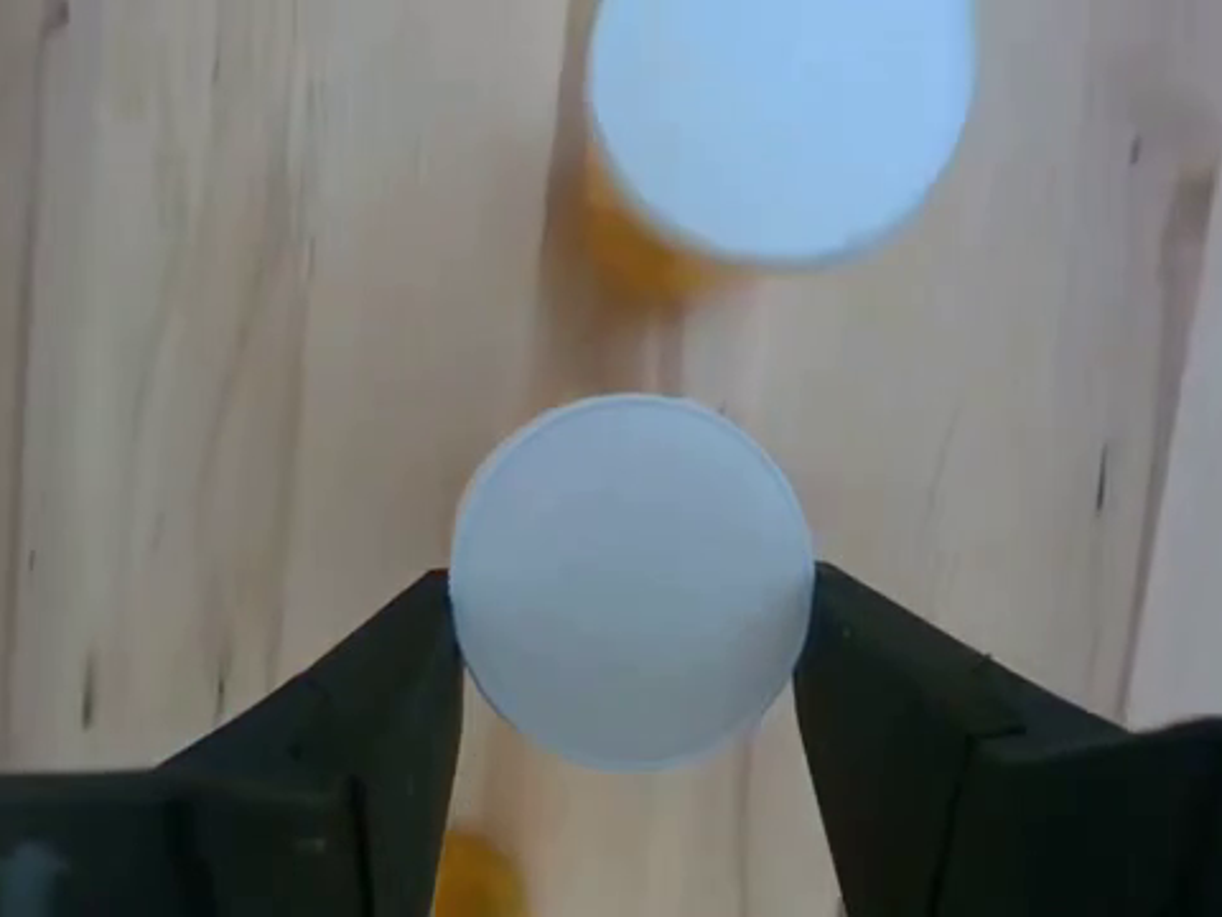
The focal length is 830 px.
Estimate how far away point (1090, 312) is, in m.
0.162
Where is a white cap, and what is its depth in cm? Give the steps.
Location: (632, 569)
Endpoints: (631, 396), (631, 767)
Size in pixels = 767 - 396 = 371 px
True size ≈ 4.2 cm
Depth = focal length * true size / size in pixels = 830 * 4.2 / 371 = 9.4 cm
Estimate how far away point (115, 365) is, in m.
0.160
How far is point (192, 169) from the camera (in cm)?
15.8
